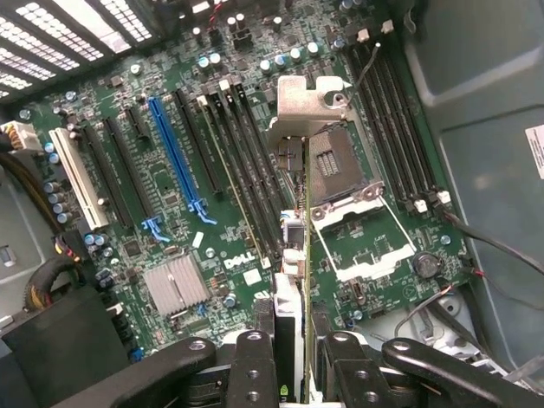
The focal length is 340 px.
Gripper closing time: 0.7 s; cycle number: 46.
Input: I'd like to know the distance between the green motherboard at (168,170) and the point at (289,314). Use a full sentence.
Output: From the green motherboard at (168,170) to the point at (289,314) it is 19.5 centimeters.
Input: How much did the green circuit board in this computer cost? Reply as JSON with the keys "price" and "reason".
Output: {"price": null, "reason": "The photo doesn't show what the board cost."}
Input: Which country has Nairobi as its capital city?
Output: Nairobi is the capital of Kenya.
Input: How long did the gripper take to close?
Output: The gripper took 0.7 s to close.
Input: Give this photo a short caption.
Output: Gripper holding a card over a green motherboard
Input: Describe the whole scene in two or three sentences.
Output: A black robotic gripper reaches into an open computer case and holds a thin card seen edge-on, with a metal bracket at its far end. Below it is a green circuit board with black, blue and cream slots, a silver heatsink and many small components. The grey metal walls of the case and some dark cables are visible around the board.
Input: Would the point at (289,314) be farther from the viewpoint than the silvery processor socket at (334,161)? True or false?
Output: false
